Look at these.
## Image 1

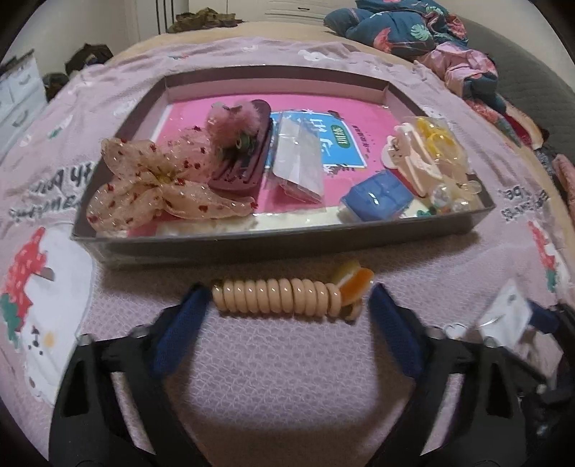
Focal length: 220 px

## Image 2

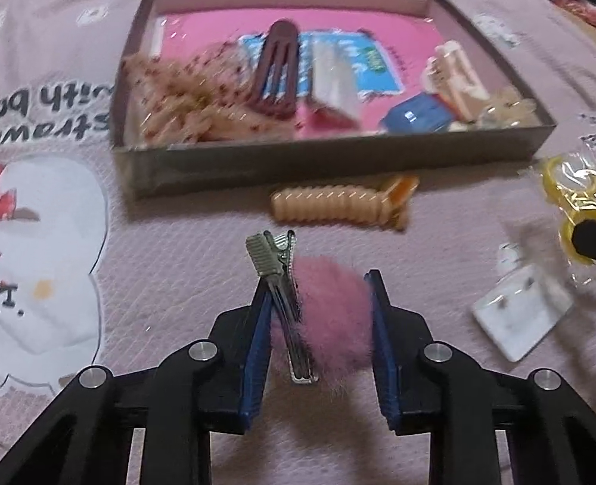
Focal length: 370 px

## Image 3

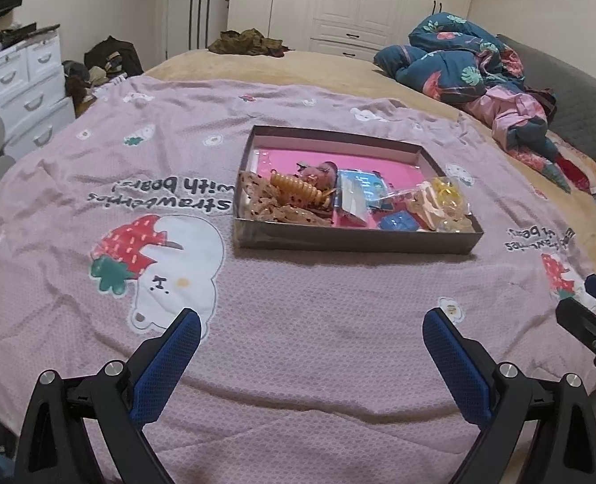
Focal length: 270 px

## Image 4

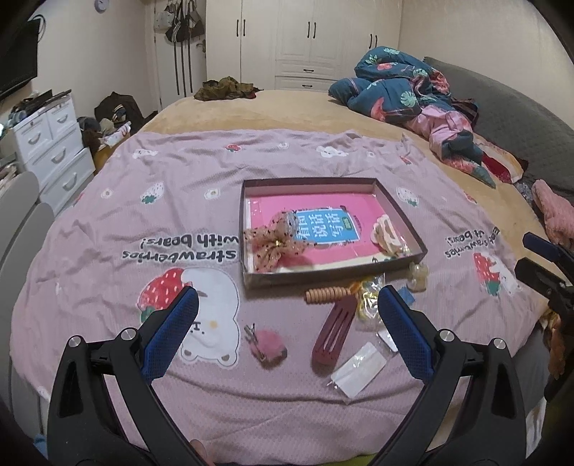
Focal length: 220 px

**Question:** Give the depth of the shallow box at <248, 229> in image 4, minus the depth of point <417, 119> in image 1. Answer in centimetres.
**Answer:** 17.4 cm

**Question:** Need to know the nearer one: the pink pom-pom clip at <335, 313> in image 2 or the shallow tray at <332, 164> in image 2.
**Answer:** The pink pom-pom clip

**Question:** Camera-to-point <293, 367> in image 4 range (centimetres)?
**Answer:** 22.1 cm

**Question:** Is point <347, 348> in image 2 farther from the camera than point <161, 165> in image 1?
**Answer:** No

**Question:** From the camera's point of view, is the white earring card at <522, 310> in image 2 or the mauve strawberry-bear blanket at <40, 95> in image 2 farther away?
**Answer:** The mauve strawberry-bear blanket

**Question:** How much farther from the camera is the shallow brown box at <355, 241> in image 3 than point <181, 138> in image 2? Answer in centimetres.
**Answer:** 10.2 cm

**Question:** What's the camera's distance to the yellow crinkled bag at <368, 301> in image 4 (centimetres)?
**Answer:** 28.2 cm

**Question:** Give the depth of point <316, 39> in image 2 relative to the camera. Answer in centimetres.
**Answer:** 27.9 cm

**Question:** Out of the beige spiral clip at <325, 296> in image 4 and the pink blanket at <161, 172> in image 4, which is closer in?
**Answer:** The beige spiral clip

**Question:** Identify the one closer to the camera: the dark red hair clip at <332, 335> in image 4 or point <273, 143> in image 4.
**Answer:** The dark red hair clip at <332, 335> in image 4

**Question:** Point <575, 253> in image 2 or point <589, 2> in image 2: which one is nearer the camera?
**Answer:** Point <575, 253> in image 2

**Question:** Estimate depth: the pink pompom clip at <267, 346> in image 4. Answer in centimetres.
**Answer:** 21.6 cm

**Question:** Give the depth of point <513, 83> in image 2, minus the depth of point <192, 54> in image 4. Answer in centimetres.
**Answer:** -186.7 cm

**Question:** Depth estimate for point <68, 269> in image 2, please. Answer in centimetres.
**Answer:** 16.0 cm

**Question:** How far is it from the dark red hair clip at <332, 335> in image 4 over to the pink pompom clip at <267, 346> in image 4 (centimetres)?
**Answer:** 8.2 cm

